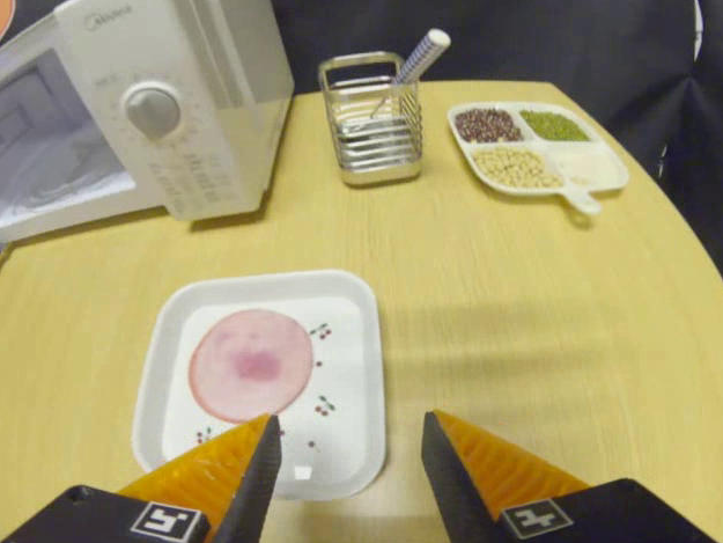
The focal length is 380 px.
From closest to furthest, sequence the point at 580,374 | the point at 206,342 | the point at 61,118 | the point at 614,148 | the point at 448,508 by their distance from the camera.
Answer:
the point at 448,508 < the point at 580,374 < the point at 206,342 < the point at 614,148 < the point at 61,118

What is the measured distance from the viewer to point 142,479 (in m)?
0.082

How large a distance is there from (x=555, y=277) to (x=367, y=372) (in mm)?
150

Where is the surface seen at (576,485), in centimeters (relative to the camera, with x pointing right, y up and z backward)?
(6.6, -7.1, -7.9)

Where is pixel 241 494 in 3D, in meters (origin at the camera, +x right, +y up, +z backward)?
(-0.033, -0.072, -0.084)

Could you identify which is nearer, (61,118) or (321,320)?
(321,320)

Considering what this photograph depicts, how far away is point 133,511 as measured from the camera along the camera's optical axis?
0.058 meters

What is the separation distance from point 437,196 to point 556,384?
192 millimetres

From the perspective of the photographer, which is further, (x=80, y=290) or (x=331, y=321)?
(x=80, y=290)

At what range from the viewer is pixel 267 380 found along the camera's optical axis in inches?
8.30

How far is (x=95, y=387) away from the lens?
0.217 metres

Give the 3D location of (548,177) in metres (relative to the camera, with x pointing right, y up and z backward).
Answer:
(0.161, 0.090, -0.279)

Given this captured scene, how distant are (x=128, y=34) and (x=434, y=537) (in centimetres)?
36.2

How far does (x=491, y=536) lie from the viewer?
0.209ft

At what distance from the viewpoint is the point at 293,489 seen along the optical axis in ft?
0.553

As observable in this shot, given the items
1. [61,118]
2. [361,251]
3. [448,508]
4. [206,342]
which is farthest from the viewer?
[61,118]

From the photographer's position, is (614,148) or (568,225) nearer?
(568,225)

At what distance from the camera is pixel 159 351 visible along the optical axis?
0.215 meters

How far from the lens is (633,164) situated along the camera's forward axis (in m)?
0.304

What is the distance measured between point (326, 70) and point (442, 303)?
0.892 feet

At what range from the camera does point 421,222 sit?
0.930 ft

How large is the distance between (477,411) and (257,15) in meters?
0.443

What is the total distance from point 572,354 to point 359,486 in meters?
0.153
